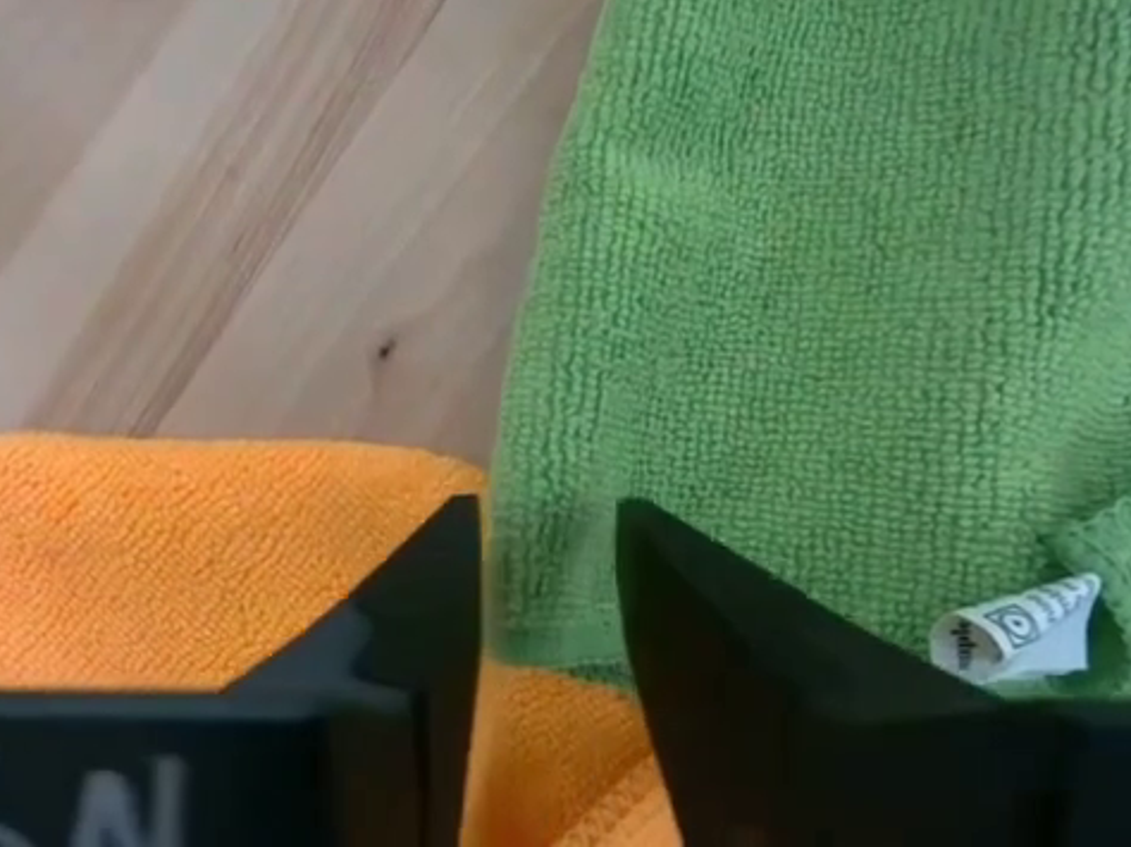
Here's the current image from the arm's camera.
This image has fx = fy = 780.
Question: Relative to the green towel located at x=874, y=344, which way is the orange cloth located at x=58, y=561 in the photo: right or left?
Answer: Left

Question: Within the camera frame, is the small white label located at x=1005, y=640 situated up or down from the green towel located at x=874, y=344?
Answer: Down

Question: Keeping the small white label located at x=1005, y=640 where it is, which way must the orange cloth located at x=58, y=561 be moved to reach it, right or left?
Answer: Right

